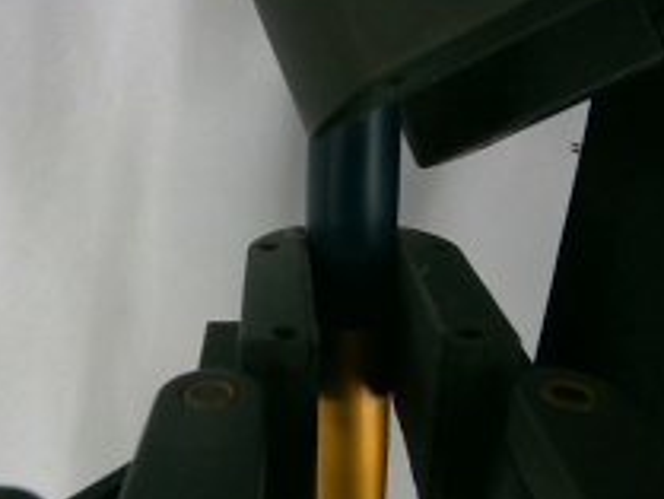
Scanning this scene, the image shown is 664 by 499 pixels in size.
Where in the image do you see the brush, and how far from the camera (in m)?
(351, 462), 0.094 m

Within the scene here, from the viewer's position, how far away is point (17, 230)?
0.15 metres

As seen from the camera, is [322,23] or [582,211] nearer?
[322,23]

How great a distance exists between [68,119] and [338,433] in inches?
3.74

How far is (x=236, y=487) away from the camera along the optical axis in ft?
0.18

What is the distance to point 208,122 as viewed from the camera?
157 mm

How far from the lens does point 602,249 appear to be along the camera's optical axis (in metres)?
0.20

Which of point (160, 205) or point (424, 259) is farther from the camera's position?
point (160, 205)

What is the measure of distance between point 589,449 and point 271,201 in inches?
4.58

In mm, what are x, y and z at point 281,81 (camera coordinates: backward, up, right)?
(-161, 39, -12)

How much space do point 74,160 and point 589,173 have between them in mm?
136

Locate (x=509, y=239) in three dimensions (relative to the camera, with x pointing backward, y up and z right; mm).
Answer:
(-190, 3, 48)

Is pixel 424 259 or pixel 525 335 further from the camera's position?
pixel 525 335

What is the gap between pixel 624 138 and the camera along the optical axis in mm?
196

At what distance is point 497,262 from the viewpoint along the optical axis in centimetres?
19.0

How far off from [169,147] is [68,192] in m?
0.03

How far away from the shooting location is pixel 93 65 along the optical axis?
146mm

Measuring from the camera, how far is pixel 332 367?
0.09m
